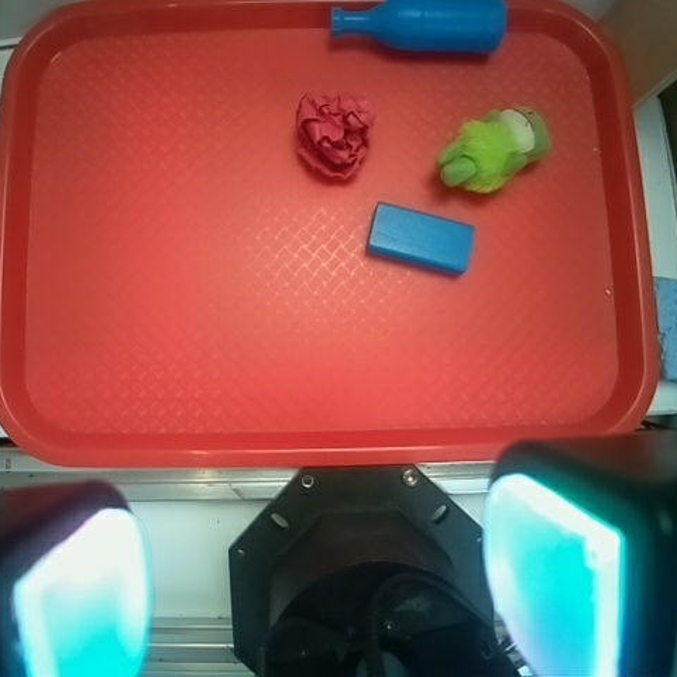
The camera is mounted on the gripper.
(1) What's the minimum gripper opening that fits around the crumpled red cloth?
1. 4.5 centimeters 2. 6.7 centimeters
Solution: 1. 4.5 centimeters
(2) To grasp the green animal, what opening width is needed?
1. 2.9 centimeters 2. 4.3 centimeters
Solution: 2. 4.3 centimeters
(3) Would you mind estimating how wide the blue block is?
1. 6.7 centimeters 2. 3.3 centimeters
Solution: 2. 3.3 centimeters
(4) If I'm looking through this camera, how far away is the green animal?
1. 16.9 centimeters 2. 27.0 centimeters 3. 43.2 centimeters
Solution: 2. 27.0 centimeters
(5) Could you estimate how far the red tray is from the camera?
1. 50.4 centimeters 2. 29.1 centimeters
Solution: 2. 29.1 centimeters
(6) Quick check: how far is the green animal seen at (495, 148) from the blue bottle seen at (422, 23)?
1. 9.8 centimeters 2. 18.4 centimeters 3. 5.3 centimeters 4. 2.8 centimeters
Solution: 1. 9.8 centimeters
